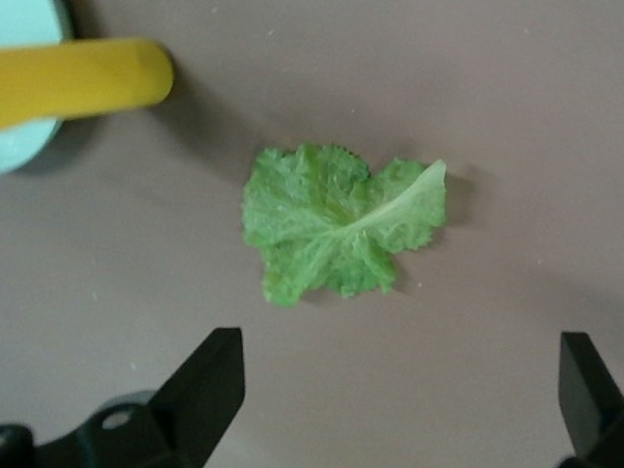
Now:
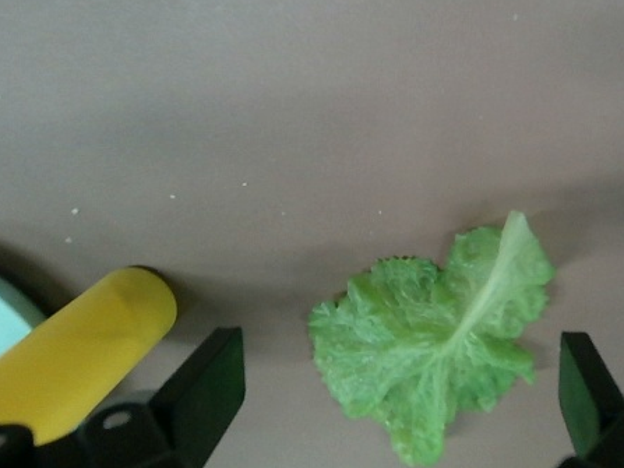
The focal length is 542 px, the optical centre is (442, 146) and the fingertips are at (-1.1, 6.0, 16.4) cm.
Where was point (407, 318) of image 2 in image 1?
[327, 196]
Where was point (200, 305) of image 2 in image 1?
[188, 99]
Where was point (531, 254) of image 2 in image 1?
[435, 198]
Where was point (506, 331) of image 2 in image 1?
[388, 245]
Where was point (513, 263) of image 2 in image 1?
[419, 196]
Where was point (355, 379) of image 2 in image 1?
[265, 217]
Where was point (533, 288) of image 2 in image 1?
[425, 225]
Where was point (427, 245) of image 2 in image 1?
[372, 154]
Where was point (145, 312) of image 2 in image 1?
[149, 78]
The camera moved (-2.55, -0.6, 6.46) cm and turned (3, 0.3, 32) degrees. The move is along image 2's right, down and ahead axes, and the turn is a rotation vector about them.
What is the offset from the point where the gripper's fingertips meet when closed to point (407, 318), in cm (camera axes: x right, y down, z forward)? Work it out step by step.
In image 1: (327, 196)
Lens distortion: small
Without the rotation = (327, 196) rotated by (-3, -0.3, -32) degrees = (375, 278)
Parallax in y = 278 - 318 = -40 px
Pixels from centre = 278 - 146 = 132 px
Depth = (focal length * move down - pixels from centre * move ahead) / parallax = (542 * (-0.6) - 132 * 6.46) / (-40) = (-325.2 - 852.72) / (-40) = -1177.92 / (-40) = 29.4 cm
Right of the camera = (x - centre x) * depth / focal length = (407 - 442) * 29.4 / 542 = -1.9 cm
Down from the camera = (y - centre y) * depth / focal length = (318 - 146) * 29.4 / 542 = 9.3 cm
From the fingertips = (right, down, depth) - fingertips = (-1.9, 9.3, 29.4) - (-1.1, 6.0, 16.4) = (-0.8, 3.3, 13.0) cm
Between the fingers? no
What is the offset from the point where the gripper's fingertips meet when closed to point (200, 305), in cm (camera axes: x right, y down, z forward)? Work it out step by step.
In image 1: (188, 99)
Lens distortion: small
Without the rotation = (188, 99) rotated by (-3, -0.3, -32) degrees = (205, 269)
Parallax in y = 269 - 305 = -36 px
Pixels from centre = 269 - 146 = 123 px
Depth = (focal length * move down - pixels from centre * move ahead) / parallax = (542 * (-0.6) - 123 * 6.46) / (-36) = (-325.2 - 794.58) / (-36) = -1119.78 / (-36) = 31.1 cm
Right of the camera = (x - centre x) * depth / focal length = (200 - 442) * 31.1 / 542 = -13.9 cm
Down from the camera = (y - centre y) * depth / focal length = (305 - 146) * 31.1 / 542 = 9.1 cm
From the fingertips = (right, down, depth) - fingertips = (-13.9, 9.1, 31.1) - (-1.1, 6.0, 16.4) = (-12.8, 3.1, 14.7) cm
Between the fingers? no
